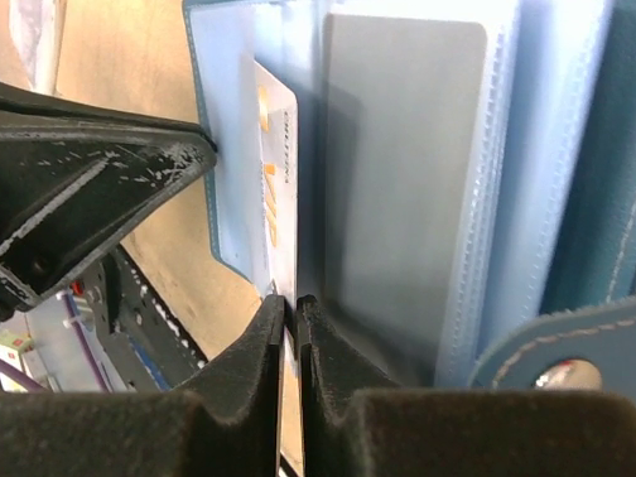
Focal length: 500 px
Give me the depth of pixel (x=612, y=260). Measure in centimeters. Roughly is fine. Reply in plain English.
Approximately 9 centimeters.
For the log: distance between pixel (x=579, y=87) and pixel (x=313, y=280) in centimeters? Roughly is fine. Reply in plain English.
Looks like 9 centimeters.
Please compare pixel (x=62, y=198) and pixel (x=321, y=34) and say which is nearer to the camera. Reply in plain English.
Pixel (x=321, y=34) is nearer the lens.
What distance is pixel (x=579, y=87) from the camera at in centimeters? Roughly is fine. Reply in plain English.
About 8 centimeters.
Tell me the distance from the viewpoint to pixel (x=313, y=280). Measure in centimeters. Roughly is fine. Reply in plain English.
Depth: 15 centimeters.
